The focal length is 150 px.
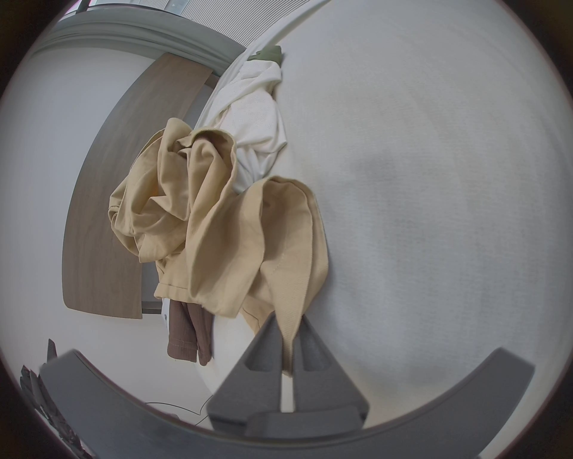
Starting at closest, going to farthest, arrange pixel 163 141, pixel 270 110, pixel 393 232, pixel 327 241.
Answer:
1. pixel 393 232
2. pixel 327 241
3. pixel 163 141
4. pixel 270 110

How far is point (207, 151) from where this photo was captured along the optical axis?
0.318 feet

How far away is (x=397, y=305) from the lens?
2.17 inches

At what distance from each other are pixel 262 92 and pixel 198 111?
2.992 ft

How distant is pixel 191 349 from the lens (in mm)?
139

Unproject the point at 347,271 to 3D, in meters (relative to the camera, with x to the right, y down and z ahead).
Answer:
(0.032, 0.021, 0.075)

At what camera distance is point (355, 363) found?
6.0 centimetres

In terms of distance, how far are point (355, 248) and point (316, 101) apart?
127 mm

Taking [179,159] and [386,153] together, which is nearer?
[386,153]

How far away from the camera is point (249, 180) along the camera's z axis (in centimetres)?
13.6

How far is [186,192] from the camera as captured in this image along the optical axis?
0.387 ft

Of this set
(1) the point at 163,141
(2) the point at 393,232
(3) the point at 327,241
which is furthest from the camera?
(1) the point at 163,141

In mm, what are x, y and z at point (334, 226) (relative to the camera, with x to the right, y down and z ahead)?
(28, -2, 84)

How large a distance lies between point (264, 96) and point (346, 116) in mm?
112

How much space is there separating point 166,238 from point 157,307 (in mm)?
647

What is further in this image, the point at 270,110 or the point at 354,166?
the point at 270,110

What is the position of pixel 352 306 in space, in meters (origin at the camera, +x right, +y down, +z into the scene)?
(0.034, 0.038, 0.069)

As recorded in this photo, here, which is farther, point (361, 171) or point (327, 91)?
point (327, 91)

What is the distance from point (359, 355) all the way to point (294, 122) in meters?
0.176

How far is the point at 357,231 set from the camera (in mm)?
75

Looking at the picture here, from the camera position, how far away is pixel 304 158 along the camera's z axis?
0.110 meters

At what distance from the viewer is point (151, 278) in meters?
0.525
